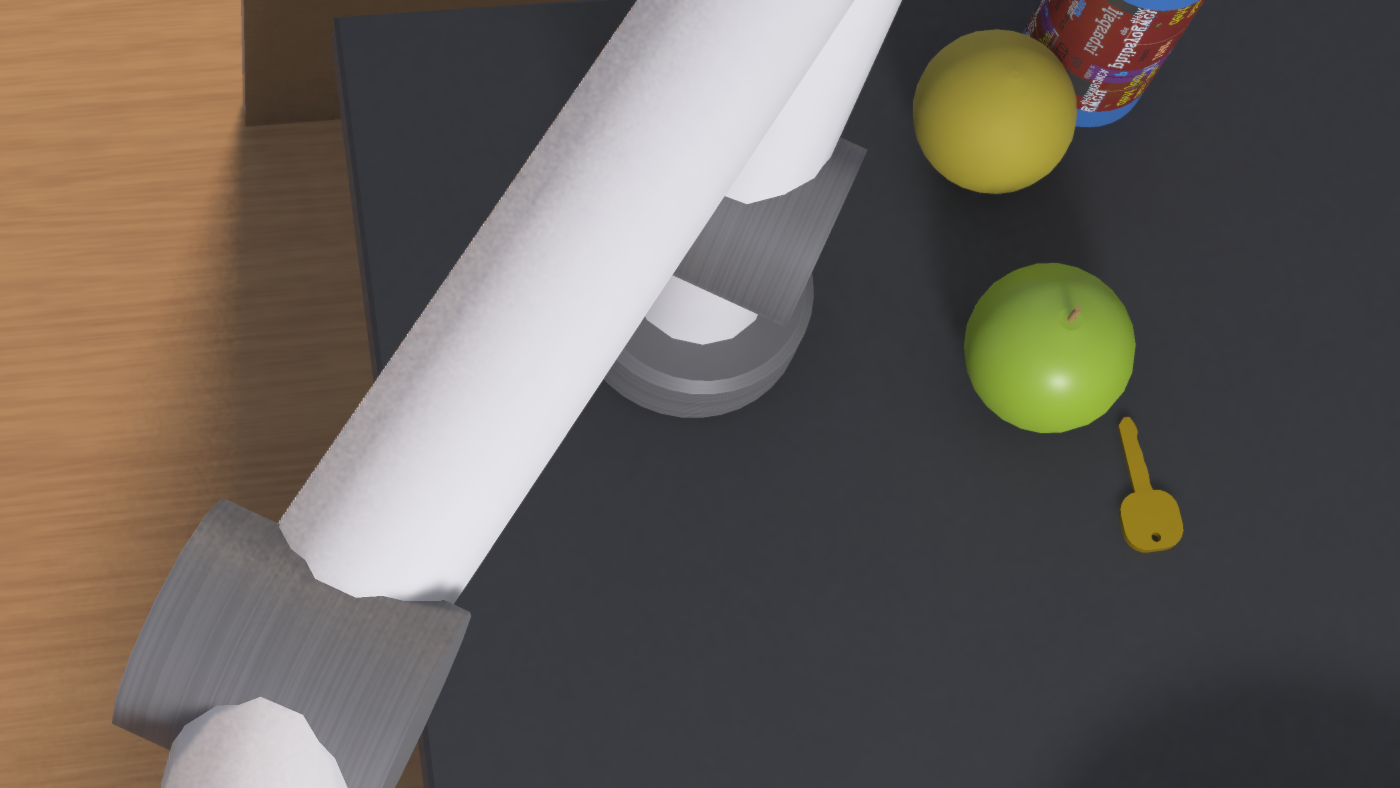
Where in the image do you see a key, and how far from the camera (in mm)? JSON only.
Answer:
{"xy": [1145, 501], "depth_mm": 1108}

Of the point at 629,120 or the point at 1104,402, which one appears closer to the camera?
the point at 629,120

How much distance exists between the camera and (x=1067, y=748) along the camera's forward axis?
1071 mm

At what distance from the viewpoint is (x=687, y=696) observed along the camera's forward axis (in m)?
1.06

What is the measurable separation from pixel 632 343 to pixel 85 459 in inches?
33.44

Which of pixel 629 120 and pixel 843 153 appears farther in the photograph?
pixel 843 153

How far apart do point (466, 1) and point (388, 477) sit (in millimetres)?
1074

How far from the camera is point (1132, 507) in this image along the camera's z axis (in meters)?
1.11

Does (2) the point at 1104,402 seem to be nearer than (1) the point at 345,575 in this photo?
No

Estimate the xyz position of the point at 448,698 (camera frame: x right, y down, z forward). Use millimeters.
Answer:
(-95, 115, 1042)

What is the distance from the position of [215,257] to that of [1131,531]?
3.090 feet

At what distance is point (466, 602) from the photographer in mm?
1056

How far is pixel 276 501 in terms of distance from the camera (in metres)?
1.83

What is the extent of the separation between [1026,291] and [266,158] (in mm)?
953

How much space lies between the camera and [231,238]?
189.1 cm

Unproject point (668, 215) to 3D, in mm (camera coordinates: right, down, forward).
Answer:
(-9, -51, 794)

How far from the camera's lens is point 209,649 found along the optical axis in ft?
2.43

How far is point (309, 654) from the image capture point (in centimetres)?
74.2
